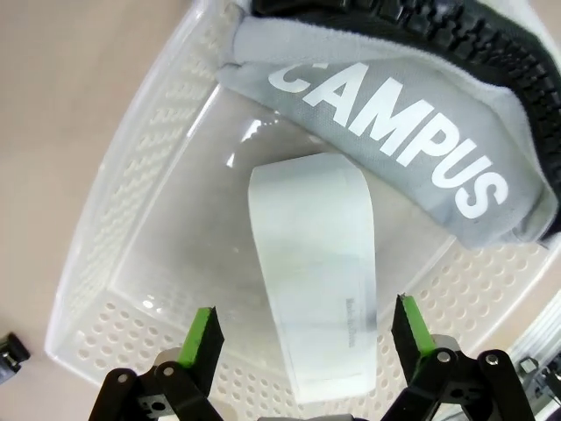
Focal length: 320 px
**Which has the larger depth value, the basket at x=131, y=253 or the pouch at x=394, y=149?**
The basket

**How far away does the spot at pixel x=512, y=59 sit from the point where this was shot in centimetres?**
7.9 centimetres

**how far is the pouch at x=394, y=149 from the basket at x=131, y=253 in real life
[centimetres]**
17.7 centimetres

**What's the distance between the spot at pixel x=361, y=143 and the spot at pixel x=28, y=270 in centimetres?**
26.8 centimetres

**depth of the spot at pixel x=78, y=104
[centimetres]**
16.3 centimetres

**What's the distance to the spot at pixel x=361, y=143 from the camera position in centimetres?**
16.0 centimetres

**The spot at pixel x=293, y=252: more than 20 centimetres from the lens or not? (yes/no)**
No

